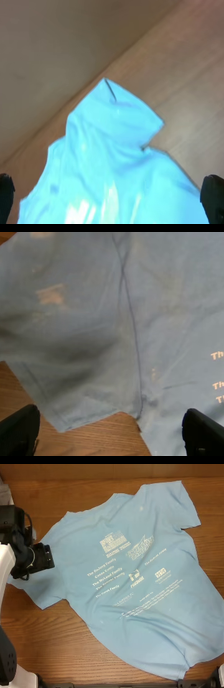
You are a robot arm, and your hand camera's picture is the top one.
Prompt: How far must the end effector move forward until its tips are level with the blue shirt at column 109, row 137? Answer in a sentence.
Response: Along where the gripper points, the separation between its tips and the blue shirt at column 109, row 137 is 0.364 m.

